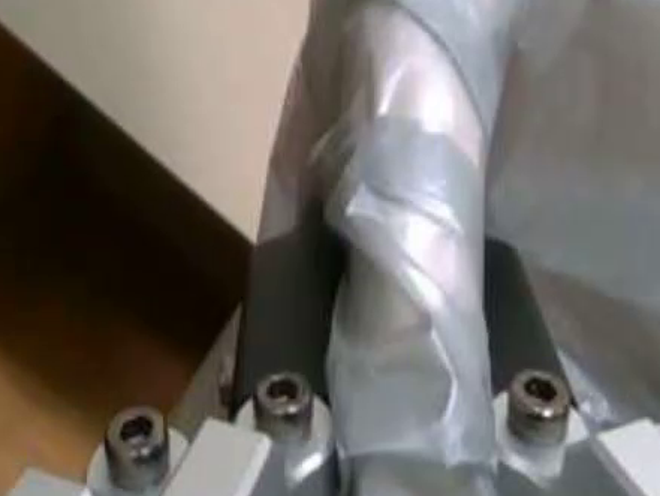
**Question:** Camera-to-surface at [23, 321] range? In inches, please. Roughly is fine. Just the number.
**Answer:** 20

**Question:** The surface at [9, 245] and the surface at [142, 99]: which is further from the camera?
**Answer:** surface at [9, 245]

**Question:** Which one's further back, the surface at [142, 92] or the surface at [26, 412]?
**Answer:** surface at [26, 412]

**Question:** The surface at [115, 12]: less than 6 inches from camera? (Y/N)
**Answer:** N

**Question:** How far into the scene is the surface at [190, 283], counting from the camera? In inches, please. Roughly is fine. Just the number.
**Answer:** 26

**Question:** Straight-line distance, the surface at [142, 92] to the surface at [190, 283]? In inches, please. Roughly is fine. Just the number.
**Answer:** 14

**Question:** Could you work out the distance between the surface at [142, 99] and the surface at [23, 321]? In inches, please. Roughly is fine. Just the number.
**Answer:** 10

